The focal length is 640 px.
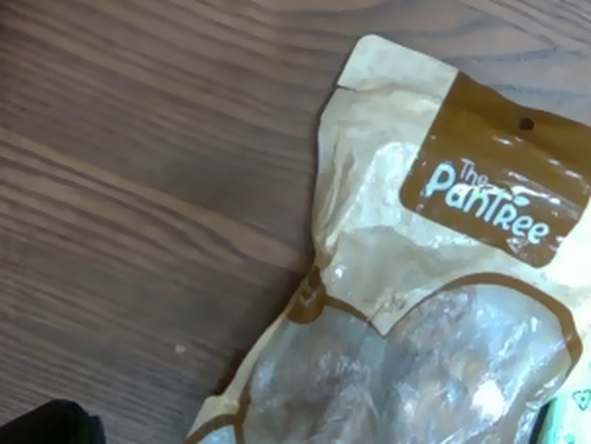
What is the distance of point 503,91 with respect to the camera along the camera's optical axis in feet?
0.872

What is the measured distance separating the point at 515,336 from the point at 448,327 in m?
0.028

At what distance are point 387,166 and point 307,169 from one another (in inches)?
1.72

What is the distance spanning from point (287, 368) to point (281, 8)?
0.148 m

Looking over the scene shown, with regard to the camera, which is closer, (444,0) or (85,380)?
(444,0)

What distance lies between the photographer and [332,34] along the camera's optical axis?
0.890 feet

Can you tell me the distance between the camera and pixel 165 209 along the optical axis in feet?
0.930

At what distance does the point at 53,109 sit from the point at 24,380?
0.116 metres

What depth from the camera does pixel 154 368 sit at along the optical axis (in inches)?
11.37

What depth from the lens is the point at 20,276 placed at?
291mm

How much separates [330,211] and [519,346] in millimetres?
92

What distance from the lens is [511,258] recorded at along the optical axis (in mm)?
244

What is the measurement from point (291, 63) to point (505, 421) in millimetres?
172

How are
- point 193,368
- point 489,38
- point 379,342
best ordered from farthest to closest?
point 193,368, point 489,38, point 379,342

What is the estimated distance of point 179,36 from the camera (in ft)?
0.910

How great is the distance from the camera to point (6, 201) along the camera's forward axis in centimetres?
29.0

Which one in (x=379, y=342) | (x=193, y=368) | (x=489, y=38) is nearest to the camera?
(x=379, y=342)

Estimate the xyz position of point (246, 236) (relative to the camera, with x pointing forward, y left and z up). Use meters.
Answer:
(0.281, 0.020, -0.006)

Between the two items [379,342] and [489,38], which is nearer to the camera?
[379,342]

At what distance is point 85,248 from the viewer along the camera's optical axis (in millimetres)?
288

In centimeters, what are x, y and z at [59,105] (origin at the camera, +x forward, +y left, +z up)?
(28.4, 9.6, 4.9)

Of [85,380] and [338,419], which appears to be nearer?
[338,419]

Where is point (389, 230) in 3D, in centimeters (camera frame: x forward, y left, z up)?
(24.5, -3.7, -0.3)
